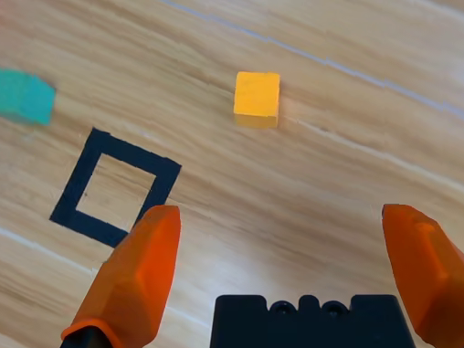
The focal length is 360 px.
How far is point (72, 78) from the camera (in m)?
0.373
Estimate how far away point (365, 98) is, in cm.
35.6
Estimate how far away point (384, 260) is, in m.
0.340
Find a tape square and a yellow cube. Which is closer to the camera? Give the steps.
Tape square: at (116, 186), depth ≈ 35.9 cm
Yellow cube: at (256, 97), depth ≈ 32.1 cm
Comparison: 32.1 < 35.9
Answer: yellow cube
